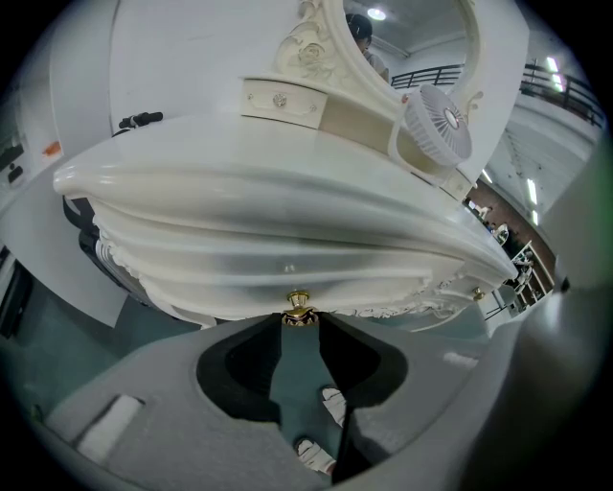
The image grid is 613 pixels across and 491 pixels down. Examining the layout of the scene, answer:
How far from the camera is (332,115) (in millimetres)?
248

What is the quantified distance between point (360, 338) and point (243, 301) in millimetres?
94

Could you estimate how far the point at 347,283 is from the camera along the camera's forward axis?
0.12 m

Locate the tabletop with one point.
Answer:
(286, 197)

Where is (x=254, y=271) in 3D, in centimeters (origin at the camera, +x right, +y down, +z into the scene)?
(-3.5, 2.0, 9.7)

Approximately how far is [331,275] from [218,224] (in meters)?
0.09

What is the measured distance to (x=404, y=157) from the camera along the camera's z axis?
19.1 centimetres

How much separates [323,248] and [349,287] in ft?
0.17

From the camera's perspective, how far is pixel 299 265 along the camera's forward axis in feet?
0.33

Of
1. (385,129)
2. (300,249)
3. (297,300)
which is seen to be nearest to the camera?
(300,249)

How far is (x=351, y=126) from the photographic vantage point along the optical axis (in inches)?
10.35

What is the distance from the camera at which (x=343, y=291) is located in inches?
4.86

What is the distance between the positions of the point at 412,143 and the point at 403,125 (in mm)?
33

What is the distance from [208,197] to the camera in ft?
0.19

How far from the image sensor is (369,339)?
0.06 metres

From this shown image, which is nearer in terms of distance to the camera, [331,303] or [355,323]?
[355,323]

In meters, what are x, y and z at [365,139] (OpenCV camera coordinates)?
(0.143, -0.245, 0.282)

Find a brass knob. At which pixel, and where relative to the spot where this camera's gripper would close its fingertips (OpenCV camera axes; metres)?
(299,308), offset (-0.012, -0.001, 0.001)
